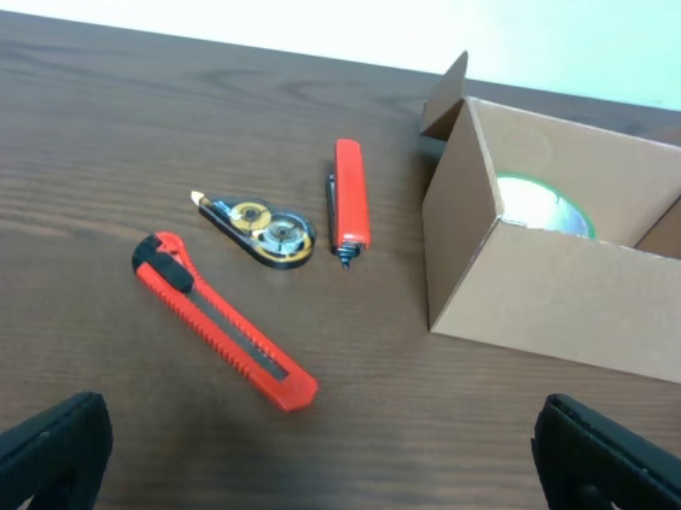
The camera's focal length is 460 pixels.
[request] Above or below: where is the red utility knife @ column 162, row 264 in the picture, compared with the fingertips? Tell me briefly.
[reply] In the picture, the red utility knife @ column 162, row 264 is above the fingertips.
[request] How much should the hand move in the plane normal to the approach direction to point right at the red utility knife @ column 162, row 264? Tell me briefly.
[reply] It's 94 millimetres to the left and 54 millimetres down.
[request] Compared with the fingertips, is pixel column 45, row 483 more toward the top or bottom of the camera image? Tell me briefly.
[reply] Pixel column 45, row 483 is closer to the bottom edge than the fingertips.
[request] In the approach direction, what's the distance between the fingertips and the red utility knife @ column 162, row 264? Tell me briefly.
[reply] The red utility knife @ column 162, row 264 is 176 millimetres ahead.
